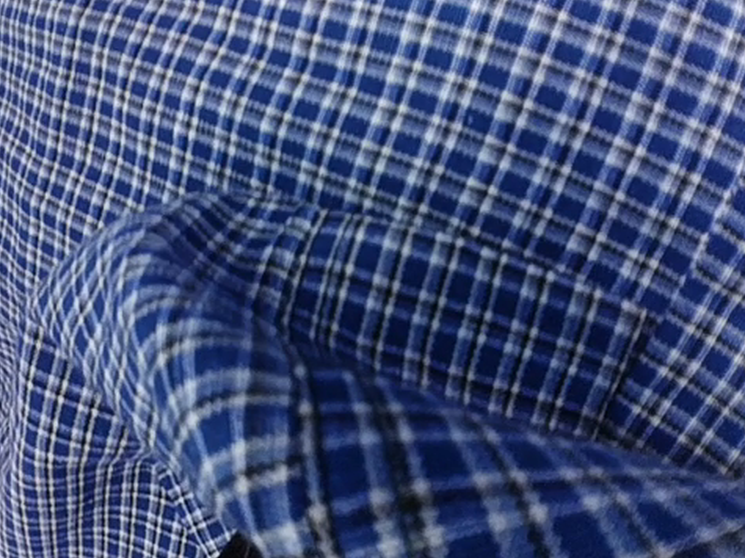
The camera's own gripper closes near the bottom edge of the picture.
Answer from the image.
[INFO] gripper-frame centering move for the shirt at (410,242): Right by 0.008 m and up by 0.053 m.
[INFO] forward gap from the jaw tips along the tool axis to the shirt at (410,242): 0.019 m.
